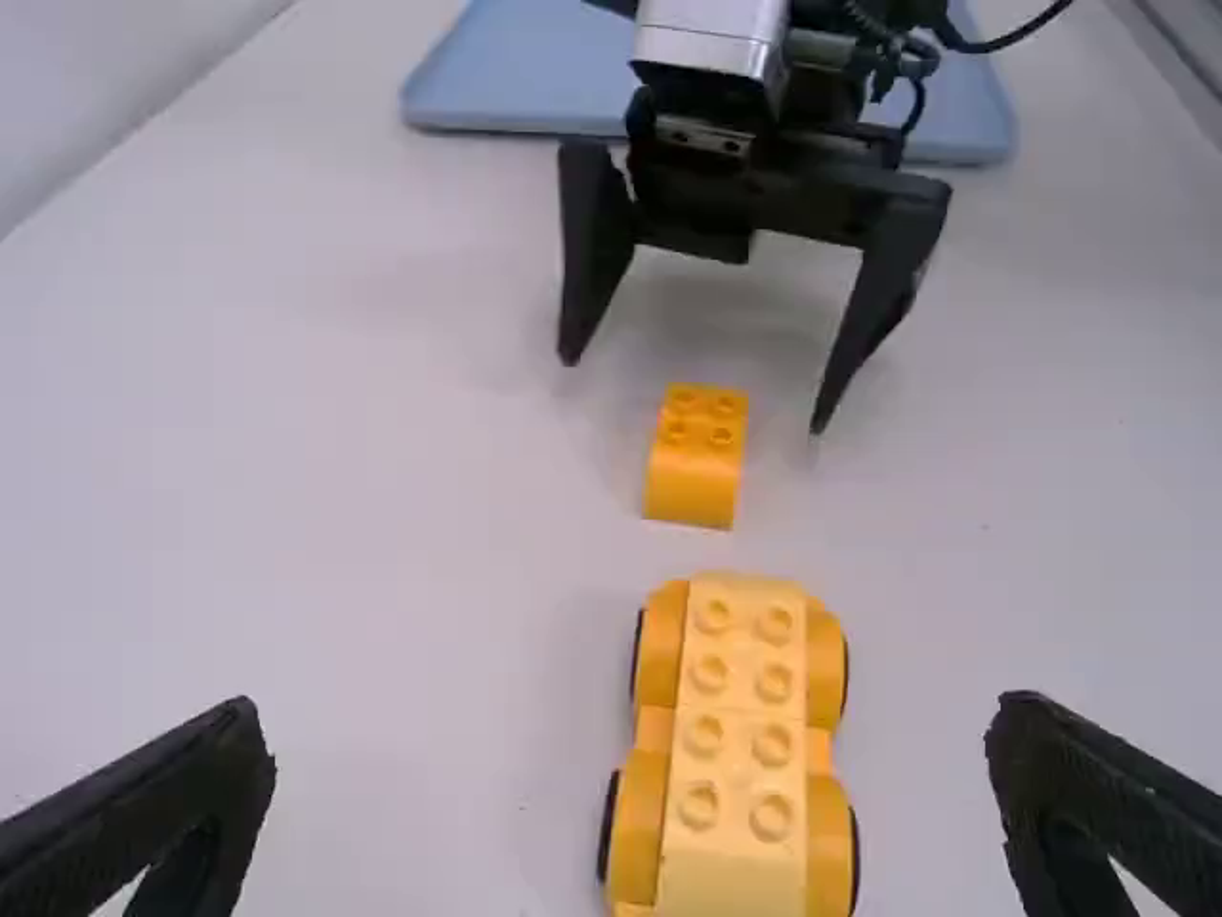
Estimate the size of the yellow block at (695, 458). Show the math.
Physical span: about 5.2 cm
Edges: (687, 522), (706, 387)
Span in pixels = sqrt((706 - 687)^2 + (522 - 387)^2) = 136 px
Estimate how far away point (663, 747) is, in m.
0.192
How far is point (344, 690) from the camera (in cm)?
22.6
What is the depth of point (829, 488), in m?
0.277
